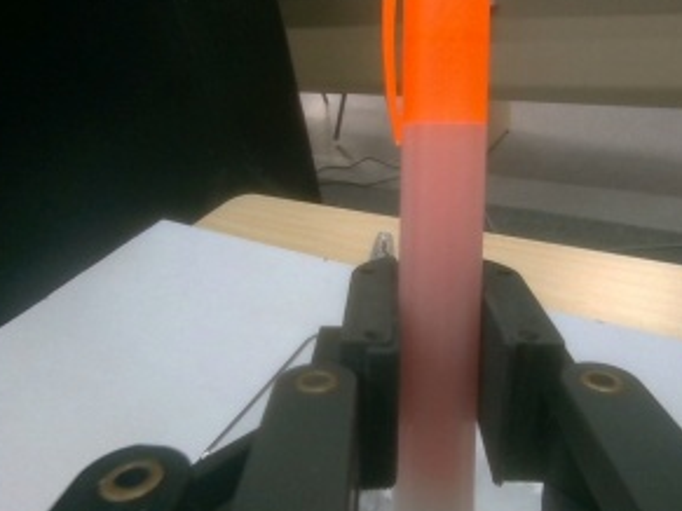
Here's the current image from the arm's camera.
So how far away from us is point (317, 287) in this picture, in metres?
0.370 metres
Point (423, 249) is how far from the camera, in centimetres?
8.2 centimetres
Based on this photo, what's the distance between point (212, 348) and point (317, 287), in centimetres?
8.3 centimetres
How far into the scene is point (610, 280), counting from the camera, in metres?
0.342 metres
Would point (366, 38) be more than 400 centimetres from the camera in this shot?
no
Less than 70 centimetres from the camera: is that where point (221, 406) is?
yes
